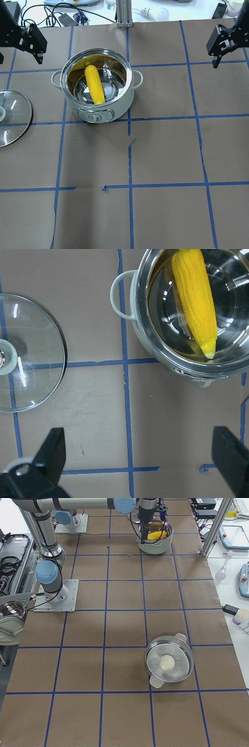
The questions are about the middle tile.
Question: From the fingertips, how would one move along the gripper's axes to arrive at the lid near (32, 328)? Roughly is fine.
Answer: 0.19 m left, 0.06 m up, 0.35 m forward

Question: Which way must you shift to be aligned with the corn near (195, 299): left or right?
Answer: right

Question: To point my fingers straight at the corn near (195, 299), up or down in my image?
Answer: up

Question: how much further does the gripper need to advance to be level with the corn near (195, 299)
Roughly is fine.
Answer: 0.26 m

